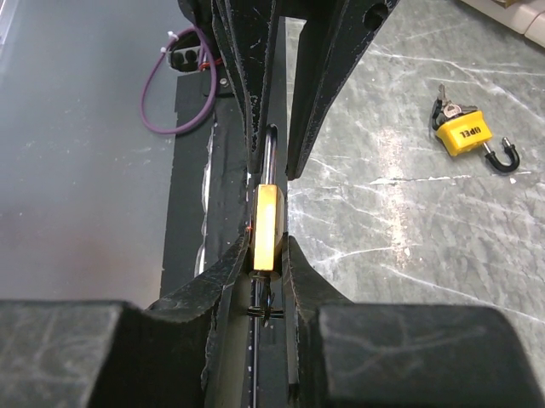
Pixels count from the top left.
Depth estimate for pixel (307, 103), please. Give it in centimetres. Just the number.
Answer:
14
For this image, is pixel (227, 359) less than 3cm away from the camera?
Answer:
no
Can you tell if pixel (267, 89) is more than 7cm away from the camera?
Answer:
yes
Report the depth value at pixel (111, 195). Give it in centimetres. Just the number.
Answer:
46
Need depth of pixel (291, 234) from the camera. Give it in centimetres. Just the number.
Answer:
40
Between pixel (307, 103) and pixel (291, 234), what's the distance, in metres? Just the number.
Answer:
0.27
